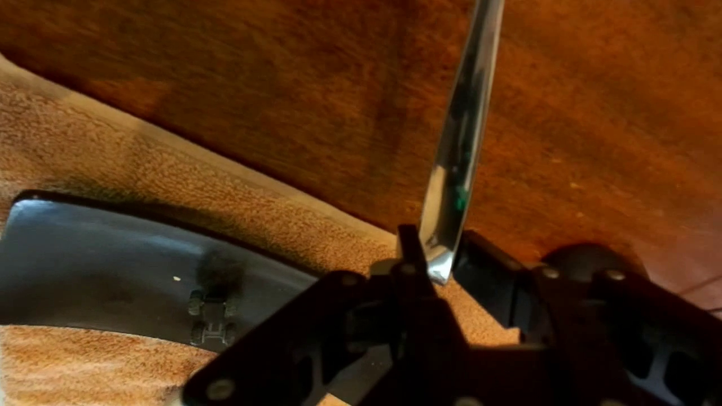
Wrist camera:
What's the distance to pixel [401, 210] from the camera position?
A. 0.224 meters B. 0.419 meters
A.

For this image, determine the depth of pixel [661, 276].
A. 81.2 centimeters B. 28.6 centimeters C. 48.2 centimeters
B.

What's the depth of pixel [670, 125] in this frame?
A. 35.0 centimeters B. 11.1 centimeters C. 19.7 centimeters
C.

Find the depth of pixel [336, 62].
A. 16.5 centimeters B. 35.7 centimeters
A.

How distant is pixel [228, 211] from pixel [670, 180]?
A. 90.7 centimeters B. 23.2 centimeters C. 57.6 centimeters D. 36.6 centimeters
B.

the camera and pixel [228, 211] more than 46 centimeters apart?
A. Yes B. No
B.

